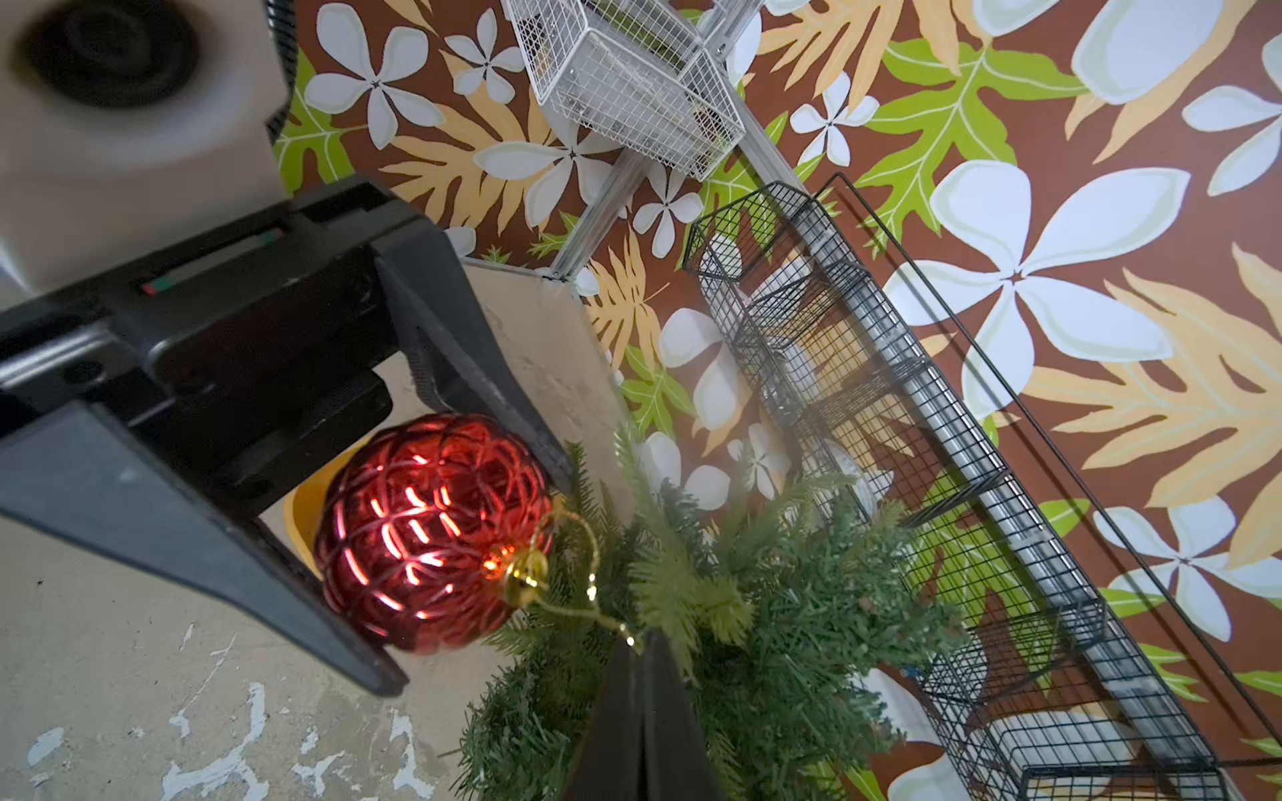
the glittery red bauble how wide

Roughly 43 millimetres

